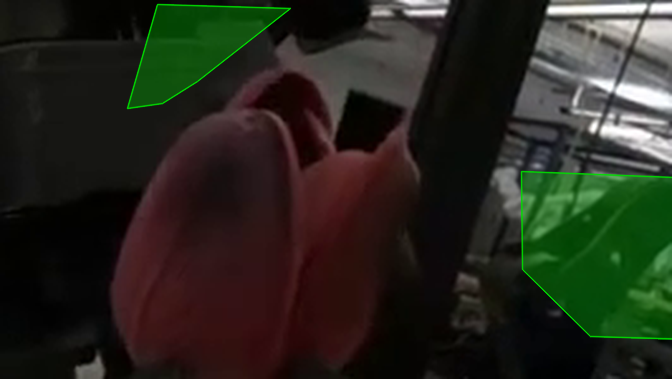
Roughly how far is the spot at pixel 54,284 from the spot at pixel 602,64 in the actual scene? From the spot at pixel 54,284 to the spot at pixel 602,64 it is 540.9 centimeters.
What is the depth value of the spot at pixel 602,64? The scene depth at the spot at pixel 602,64 is 530.9 centimeters.
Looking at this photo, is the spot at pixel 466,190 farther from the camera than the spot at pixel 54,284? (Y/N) Y.
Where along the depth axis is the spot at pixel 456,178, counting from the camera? Along the camera's viewing axis, the spot at pixel 456,178 is 39.2 centimeters out.
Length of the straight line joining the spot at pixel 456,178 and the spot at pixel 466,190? The vector from the spot at pixel 456,178 to the spot at pixel 466,190 has a length of 0.8 centimeters.
